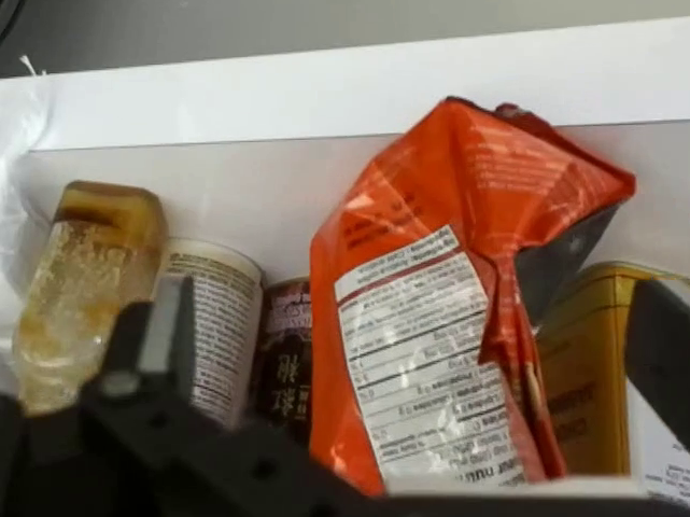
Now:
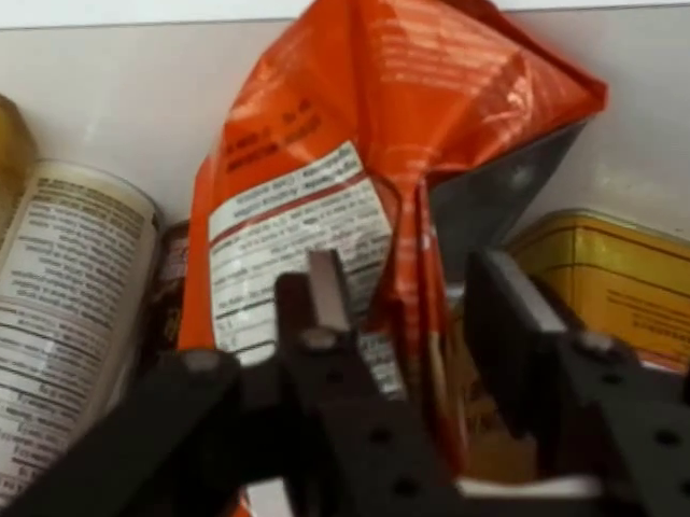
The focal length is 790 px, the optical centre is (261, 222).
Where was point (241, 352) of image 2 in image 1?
[372, 386]
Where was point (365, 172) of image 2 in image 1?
[462, 248]
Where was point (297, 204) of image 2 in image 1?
[408, 272]
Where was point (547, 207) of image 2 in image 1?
[591, 262]
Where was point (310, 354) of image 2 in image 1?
on the gripper
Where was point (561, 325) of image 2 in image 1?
on the gripper
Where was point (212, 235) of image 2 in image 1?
[339, 297]
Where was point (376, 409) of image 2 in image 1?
on the gripper
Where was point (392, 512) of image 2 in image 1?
on the gripper
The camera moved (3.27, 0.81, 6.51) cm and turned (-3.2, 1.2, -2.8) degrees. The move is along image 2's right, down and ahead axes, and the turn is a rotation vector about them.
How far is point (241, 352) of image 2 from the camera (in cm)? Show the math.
Match in image 1: (372, 386)
Lens distortion: small
Corrected for the turn = (372, 386) rotated by (3.2, -1.2, 2.8) degrees = (347, 345)
Shift in x = 347 − 241 = 106 px
Pixels from centre = 347 − 261 = 86 px
Depth = (focal length × move right − pixels from centre × move ahead) ÷ shift = (790 × 3.27 − 86 × 6.51) ÷ 106 = (2583.3 − 559.86) ÷ 106 = 2023.44 ÷ 106 = 19.1 cm
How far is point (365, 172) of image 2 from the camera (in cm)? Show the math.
Match in image 1: (462, 248)
Lens distortion: small
Corrected for the turn = (462, 248) rotated by (3.2, -1.2, 2.8) degrees = (444, 213)
Shift in x = 444 − 365 = 79 px
Pixels from centre = 444 − 261 = 183 px
Depth = (focal length × move right − pixels from centre × move ahead) ÷ shift = (790 × 3.27 − 183 × 6.51) ÷ 79 = (2583.3 − 1191.33) ÷ 79 = 1391.97 ÷ 79 = 17.6 cm
